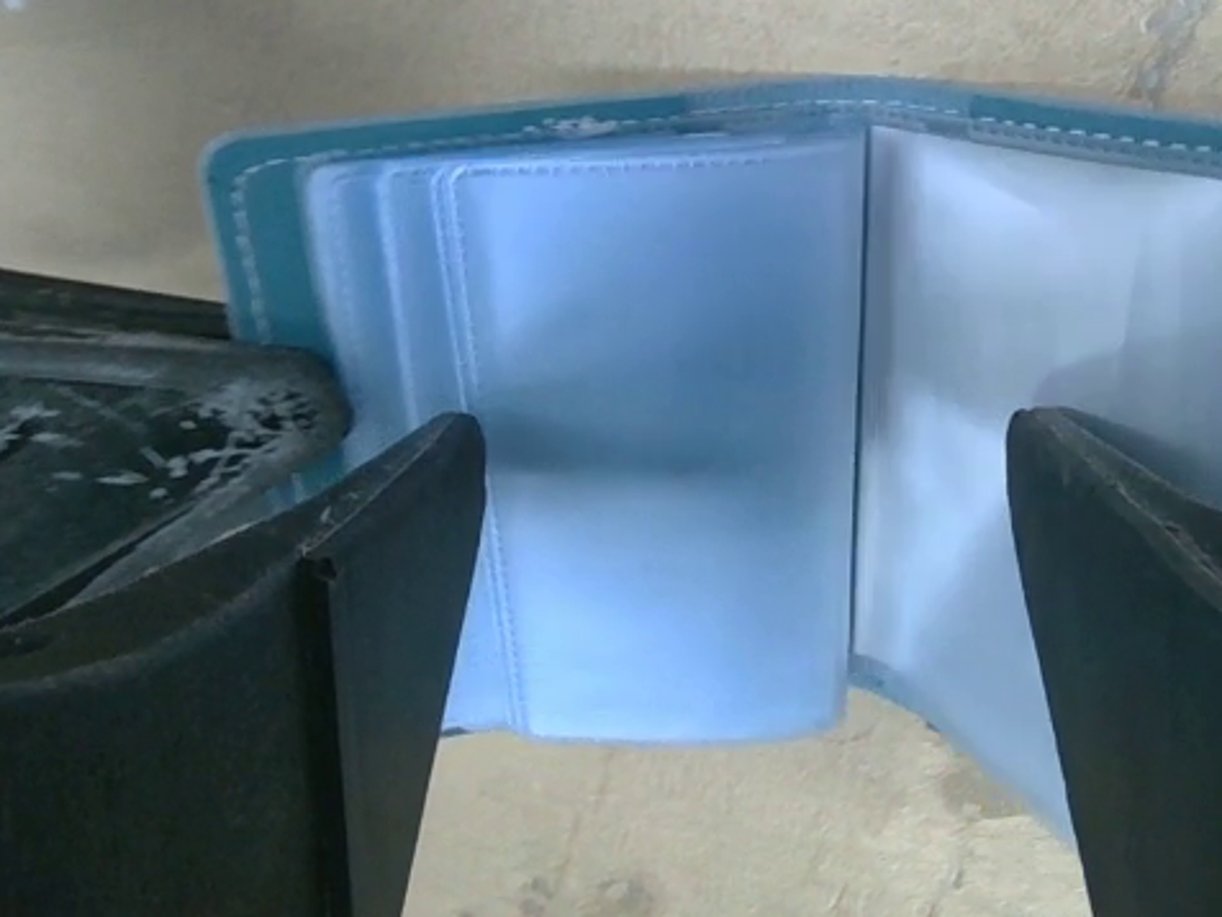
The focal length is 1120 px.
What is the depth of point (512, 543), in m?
0.157
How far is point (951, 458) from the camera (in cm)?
15.4
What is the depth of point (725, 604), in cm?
16.1
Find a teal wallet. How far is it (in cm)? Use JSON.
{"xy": [745, 288], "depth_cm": 14.3}
